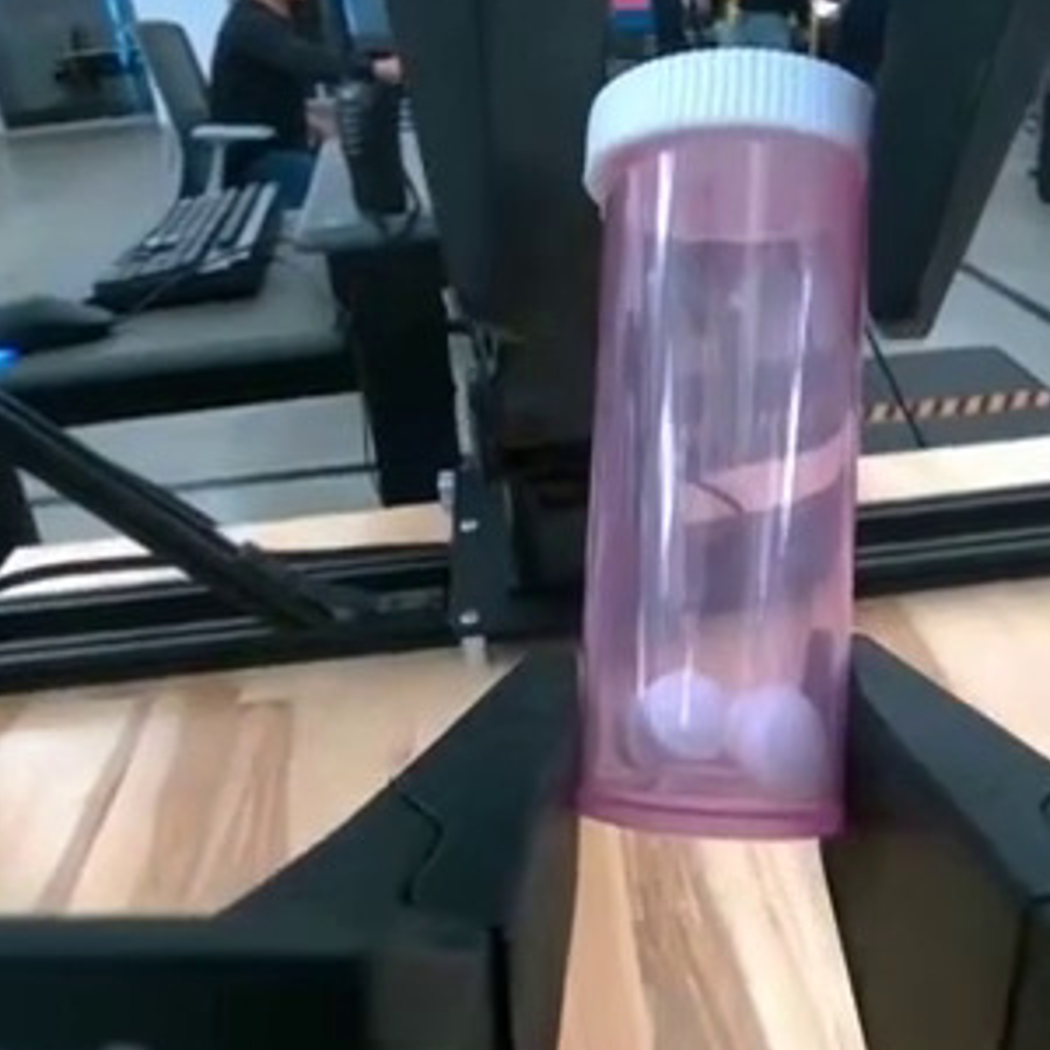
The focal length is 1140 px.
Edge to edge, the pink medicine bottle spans 0.9 inches.
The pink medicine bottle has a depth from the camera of 3.6 inches.
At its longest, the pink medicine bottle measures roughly 2.5 inches.
